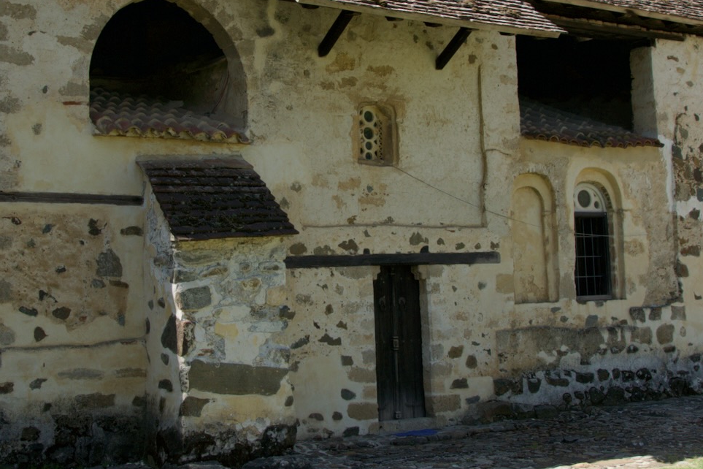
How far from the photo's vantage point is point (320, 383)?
38.1 feet

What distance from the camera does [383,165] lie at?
12254 millimetres

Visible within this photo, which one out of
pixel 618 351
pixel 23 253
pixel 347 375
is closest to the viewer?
pixel 23 253

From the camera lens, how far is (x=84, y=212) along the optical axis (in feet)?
33.7

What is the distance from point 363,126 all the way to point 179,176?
2735 millimetres

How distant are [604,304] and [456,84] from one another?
384 centimetres

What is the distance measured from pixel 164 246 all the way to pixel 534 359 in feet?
18.8

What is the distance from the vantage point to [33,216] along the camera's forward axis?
32.7 feet

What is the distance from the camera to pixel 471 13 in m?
11.4

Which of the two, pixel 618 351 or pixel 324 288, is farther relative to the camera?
pixel 618 351

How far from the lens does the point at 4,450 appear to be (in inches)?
382

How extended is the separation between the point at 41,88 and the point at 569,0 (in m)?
7.11

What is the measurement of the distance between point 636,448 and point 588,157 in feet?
15.9

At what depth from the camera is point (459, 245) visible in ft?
41.8

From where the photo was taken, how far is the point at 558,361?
45.5 feet

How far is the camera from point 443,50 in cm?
1264

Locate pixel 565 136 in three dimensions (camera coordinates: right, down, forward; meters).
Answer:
(2.84, -1.31, 13.93)

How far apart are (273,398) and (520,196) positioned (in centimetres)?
541

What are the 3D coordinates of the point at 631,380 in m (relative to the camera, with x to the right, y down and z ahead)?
(3.82, 1.97, 14.62)

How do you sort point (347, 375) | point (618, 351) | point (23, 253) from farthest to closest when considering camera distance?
point (618, 351), point (347, 375), point (23, 253)

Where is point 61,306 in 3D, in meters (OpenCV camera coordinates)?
(-2.83, 0.70, 10.12)

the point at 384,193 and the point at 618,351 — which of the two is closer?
the point at 384,193

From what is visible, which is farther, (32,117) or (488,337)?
(488,337)
